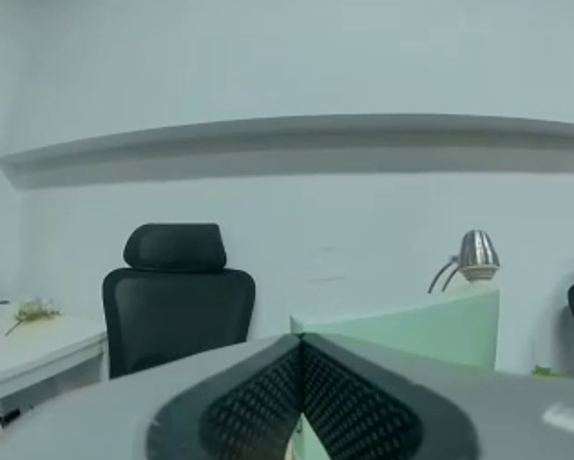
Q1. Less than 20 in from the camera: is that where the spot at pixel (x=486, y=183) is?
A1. no

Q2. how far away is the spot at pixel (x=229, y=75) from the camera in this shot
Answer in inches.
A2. 32.3 in

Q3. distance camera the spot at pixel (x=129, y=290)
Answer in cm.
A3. 85.3 cm

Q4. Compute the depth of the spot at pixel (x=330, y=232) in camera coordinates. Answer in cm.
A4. 91.7 cm

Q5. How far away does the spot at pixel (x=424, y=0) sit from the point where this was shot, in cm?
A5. 73.1 cm

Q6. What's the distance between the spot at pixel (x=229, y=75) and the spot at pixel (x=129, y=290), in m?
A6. 0.804 m

